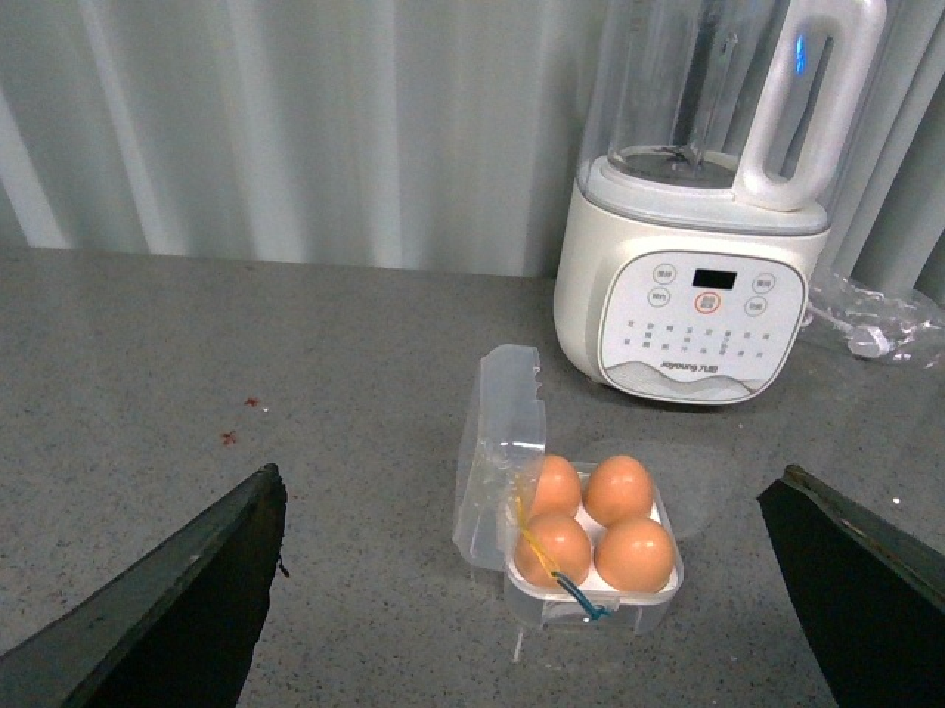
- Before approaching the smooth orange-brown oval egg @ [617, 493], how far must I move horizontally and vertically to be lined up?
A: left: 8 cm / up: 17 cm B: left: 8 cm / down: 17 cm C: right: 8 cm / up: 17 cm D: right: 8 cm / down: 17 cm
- D
